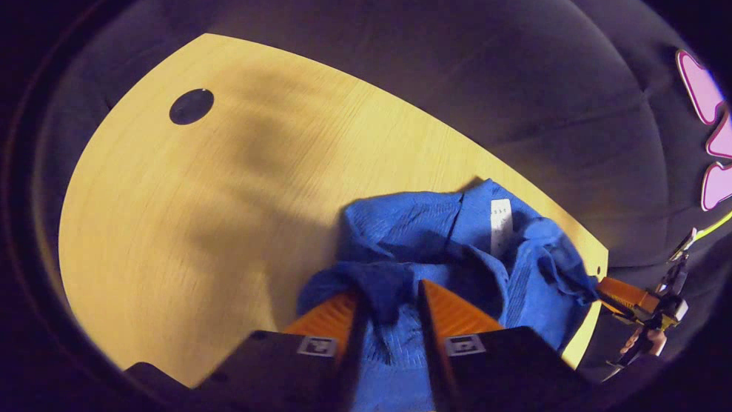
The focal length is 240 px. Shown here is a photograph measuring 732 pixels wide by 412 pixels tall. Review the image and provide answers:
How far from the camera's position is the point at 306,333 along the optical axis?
8.3 centimetres

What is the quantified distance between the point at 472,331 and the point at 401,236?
5.24 inches

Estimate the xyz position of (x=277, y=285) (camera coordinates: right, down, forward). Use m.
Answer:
(-0.080, 0.080, 0.190)

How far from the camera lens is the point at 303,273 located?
0.197m

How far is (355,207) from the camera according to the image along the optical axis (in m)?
0.206

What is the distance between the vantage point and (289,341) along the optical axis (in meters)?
0.071

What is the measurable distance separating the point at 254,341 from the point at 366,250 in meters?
0.130

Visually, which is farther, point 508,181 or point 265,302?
point 508,181

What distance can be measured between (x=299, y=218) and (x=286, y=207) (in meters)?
0.016

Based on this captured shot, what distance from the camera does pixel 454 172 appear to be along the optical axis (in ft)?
0.813

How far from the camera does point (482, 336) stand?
67mm

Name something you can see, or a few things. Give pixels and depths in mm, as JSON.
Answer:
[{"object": "counter", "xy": [213, 224], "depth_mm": 185}]

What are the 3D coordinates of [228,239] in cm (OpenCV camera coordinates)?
(-12.6, 3.5, 18.8)

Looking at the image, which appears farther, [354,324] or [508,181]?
[508,181]

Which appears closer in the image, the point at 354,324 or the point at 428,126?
the point at 354,324

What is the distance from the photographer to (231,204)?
0.188 meters

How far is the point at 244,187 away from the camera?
0.637 ft

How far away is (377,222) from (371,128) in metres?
0.113
